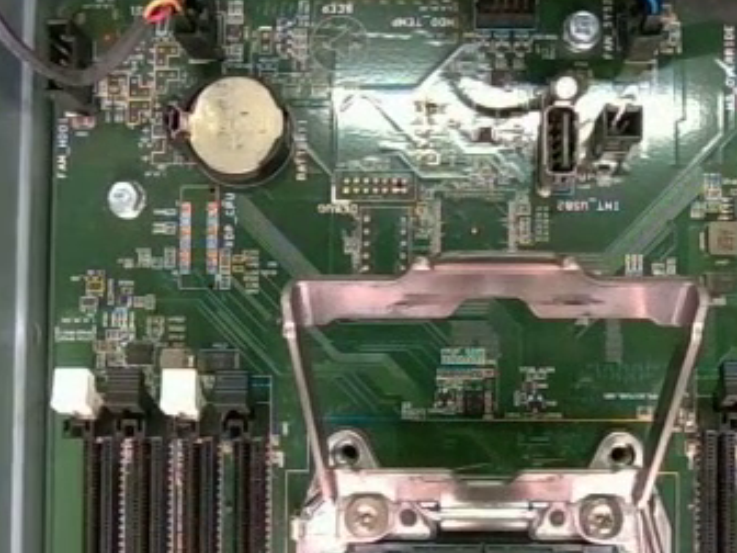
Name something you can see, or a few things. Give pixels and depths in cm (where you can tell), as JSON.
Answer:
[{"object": "thin square metal cpu cover", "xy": [494, 288]}, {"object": "round silver coin battery", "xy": [240, 130], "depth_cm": 18.3}, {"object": "green motherboard", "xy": [409, 161], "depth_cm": 18.3}]

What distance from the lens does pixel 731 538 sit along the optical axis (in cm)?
16.3

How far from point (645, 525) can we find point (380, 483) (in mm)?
53

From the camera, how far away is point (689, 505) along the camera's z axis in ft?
0.545

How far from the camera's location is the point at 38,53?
0.616 ft

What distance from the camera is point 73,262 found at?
188mm

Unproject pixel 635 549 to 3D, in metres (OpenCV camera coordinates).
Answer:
(0.053, 0.054, 0.165)

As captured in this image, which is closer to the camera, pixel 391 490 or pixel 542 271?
pixel 542 271

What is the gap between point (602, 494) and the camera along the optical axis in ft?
0.537

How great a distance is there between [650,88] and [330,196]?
0.230 ft

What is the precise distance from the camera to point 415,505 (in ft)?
0.552

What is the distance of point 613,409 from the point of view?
172 millimetres

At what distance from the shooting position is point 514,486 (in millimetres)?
167

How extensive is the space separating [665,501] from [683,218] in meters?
0.058

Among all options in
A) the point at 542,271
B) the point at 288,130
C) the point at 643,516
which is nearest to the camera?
the point at 542,271

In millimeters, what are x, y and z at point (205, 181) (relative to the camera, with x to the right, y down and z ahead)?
(-33, -19, 188)

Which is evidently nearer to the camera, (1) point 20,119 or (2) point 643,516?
(2) point 643,516

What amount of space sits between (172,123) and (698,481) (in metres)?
0.128
